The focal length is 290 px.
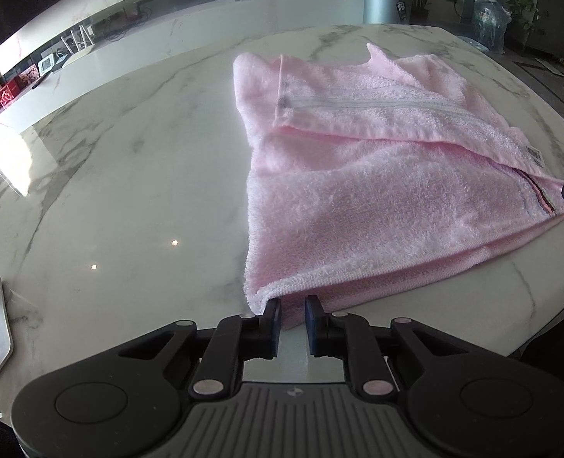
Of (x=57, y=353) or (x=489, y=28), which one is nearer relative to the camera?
(x=57, y=353)

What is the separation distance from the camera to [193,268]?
19.7cm

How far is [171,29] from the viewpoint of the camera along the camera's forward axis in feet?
3.632

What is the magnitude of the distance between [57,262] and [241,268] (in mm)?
188

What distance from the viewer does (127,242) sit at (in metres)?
0.215

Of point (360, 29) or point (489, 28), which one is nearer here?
point (360, 29)

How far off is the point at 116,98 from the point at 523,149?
555mm

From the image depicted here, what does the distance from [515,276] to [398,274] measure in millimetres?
108

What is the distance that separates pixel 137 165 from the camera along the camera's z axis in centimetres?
26.8

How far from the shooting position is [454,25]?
1.522m

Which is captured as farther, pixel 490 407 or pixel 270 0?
pixel 270 0

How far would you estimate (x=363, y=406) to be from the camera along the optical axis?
0.174ft

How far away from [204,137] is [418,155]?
0.204 m

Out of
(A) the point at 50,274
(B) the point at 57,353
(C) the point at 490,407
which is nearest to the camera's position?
(C) the point at 490,407

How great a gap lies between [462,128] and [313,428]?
0.855ft

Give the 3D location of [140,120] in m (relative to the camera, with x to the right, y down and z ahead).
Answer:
(-0.182, -0.140, 0.320)

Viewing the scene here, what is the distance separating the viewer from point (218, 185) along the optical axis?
0.238m

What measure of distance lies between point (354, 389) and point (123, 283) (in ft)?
0.633

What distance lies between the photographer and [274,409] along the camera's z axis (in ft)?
0.176

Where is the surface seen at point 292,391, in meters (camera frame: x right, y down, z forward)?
(0.002, 0.038, 0.059)

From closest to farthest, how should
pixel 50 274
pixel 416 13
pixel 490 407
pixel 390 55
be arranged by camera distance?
pixel 490 407, pixel 50 274, pixel 390 55, pixel 416 13

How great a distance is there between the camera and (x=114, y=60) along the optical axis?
1.117m

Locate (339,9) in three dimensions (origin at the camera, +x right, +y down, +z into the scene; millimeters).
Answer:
(298, -1194, 1209)
